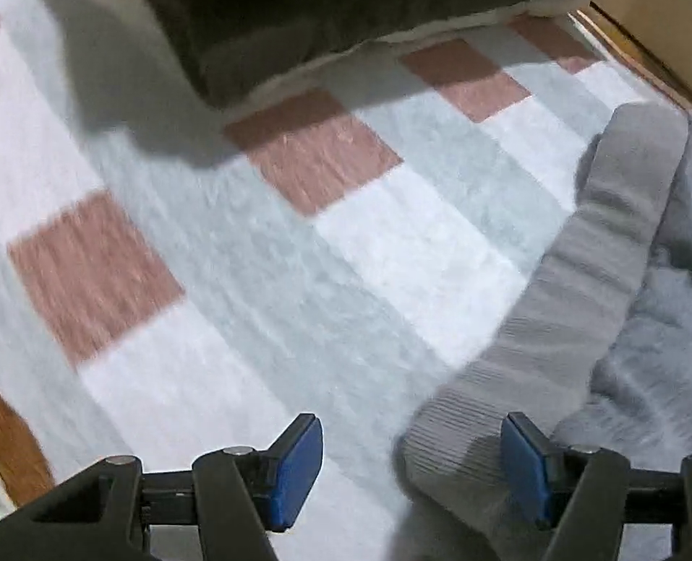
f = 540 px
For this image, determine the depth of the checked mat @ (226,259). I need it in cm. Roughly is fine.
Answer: 23cm
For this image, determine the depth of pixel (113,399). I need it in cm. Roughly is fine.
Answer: 19cm
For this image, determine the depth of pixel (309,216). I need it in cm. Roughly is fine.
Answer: 25cm
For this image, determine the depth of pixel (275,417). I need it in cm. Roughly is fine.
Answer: 20cm
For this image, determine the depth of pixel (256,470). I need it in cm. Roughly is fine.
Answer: 10cm
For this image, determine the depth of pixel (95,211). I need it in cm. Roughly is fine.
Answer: 22cm
